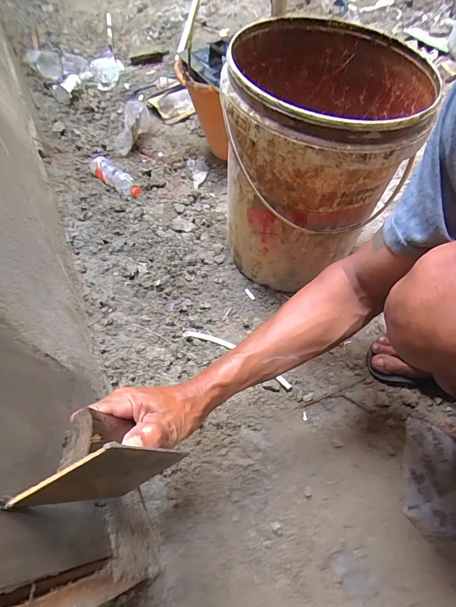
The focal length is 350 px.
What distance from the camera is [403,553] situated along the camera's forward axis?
0.458 m

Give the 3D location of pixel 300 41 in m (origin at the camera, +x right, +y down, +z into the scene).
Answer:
(0.119, -0.427, 0.574)

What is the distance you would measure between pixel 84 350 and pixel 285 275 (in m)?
0.375

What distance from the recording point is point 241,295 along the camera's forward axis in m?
0.716

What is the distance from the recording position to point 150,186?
2.963 feet

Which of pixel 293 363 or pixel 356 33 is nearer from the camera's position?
pixel 293 363

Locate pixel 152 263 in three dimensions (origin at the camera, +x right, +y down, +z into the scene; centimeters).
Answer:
(-15.2, -8.0, 71.0)

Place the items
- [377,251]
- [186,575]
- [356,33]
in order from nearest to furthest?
[377,251] < [186,575] < [356,33]

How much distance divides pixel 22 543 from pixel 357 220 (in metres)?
0.557

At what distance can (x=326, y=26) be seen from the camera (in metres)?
0.557

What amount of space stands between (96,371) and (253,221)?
349mm

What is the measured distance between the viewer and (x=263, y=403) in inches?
22.46

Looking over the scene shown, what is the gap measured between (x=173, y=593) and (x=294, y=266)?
51.3cm

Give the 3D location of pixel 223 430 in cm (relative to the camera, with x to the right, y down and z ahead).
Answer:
(-0.7, 19.6, 52.6)

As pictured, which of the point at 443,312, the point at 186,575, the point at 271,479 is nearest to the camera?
the point at 443,312

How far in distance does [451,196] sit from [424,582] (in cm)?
49.4

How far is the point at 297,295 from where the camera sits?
435 mm

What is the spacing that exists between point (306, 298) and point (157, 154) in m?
0.776

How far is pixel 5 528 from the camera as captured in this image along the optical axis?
0.216m

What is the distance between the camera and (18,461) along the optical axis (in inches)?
10.13

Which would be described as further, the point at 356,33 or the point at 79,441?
the point at 356,33

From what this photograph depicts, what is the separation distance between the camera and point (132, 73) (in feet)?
4.055

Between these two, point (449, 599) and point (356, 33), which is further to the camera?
point (356, 33)
